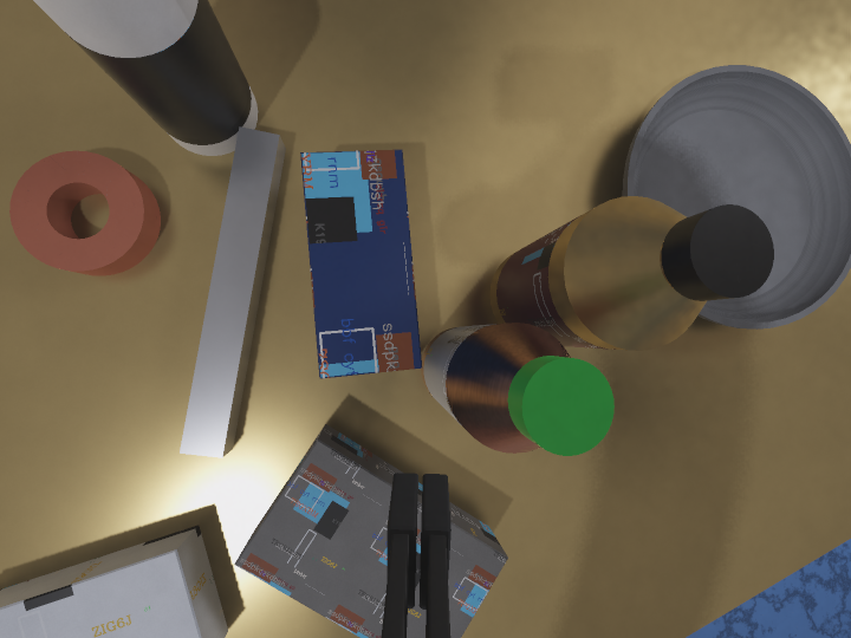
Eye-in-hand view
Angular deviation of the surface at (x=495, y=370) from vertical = 25 degrees
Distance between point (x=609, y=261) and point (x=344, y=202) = 5.4 inches
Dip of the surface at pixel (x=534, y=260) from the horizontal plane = 90 degrees
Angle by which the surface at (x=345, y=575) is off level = 0 degrees
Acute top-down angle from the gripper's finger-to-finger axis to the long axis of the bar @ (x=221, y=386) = 83 degrees
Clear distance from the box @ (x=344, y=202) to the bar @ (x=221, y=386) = 0.8 inches
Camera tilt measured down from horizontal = 82 degrees
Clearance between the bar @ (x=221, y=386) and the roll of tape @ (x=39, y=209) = 1.6 inches
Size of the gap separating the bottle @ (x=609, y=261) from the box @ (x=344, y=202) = 2.2 inches
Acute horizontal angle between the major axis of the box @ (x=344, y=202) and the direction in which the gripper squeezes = 83 degrees
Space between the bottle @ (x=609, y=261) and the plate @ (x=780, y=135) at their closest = 1.4 inches
